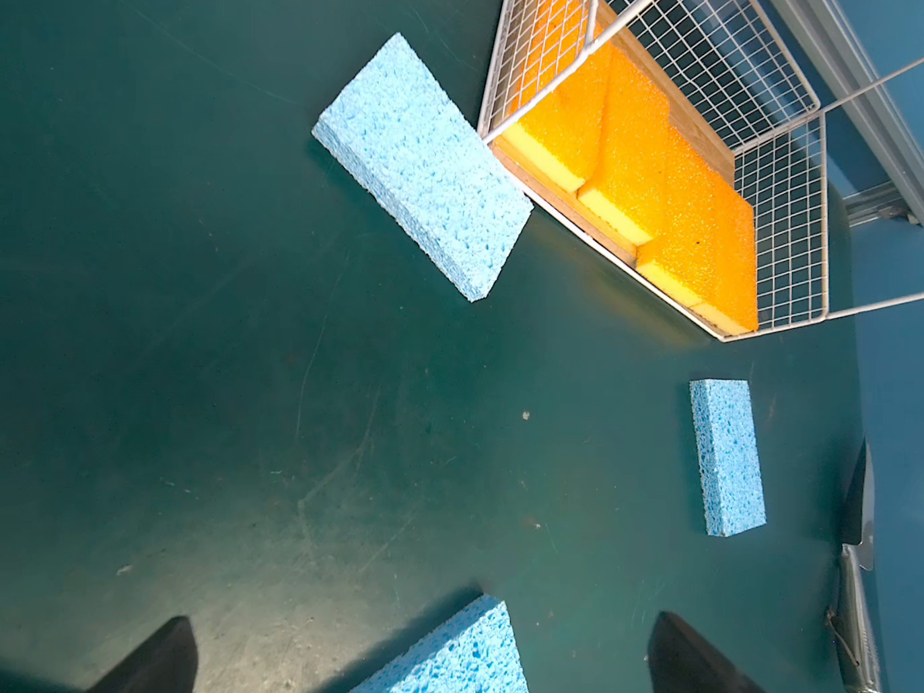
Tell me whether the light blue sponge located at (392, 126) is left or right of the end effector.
Left
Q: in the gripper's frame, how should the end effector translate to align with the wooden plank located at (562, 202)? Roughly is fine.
9 cm right; 4 cm up
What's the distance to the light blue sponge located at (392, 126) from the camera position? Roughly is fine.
23 cm
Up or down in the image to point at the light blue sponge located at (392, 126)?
Up
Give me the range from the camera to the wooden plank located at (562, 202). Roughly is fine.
29 cm
